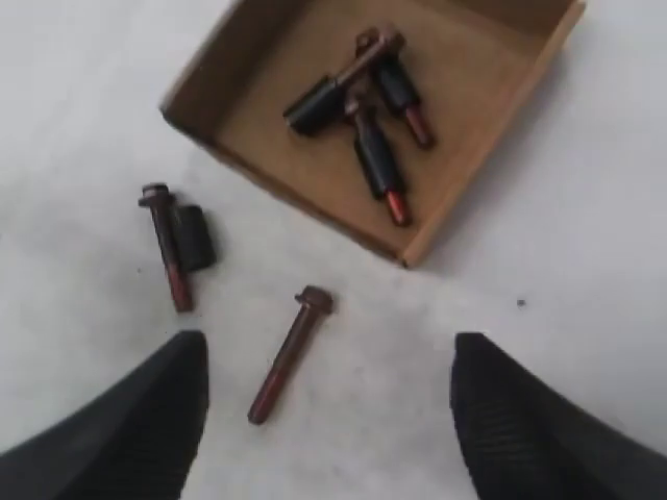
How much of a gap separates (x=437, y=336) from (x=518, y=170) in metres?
0.094

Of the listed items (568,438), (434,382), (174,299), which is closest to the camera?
(568,438)

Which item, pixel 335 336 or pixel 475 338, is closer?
pixel 475 338

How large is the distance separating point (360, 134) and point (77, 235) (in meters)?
0.177

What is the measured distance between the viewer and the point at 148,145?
0.308 metres

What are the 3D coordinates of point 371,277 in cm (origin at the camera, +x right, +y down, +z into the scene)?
(1.9, 2.6, 26.2)

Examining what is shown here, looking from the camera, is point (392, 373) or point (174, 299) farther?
point (174, 299)

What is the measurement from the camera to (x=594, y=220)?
0.812 feet

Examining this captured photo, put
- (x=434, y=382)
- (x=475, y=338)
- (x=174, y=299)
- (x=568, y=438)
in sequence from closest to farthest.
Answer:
(x=568, y=438) → (x=475, y=338) → (x=434, y=382) → (x=174, y=299)

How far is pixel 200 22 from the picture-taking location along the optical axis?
1.060 ft

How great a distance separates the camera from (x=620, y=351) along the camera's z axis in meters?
0.232

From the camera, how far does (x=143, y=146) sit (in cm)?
30.9

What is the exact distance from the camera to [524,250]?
250mm

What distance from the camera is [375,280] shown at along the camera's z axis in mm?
262

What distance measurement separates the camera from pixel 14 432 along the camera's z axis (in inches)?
11.15

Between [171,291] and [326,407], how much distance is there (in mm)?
103

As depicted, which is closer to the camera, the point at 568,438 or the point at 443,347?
the point at 568,438

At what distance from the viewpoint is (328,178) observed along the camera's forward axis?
0.914ft

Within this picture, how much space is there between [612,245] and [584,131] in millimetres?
59

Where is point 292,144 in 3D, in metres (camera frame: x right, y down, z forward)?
(-0.024, -0.047, 0.288)

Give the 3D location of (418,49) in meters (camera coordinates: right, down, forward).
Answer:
(0.046, -0.100, 0.287)

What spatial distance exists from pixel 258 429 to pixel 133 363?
79 millimetres

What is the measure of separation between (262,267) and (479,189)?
0.122 meters
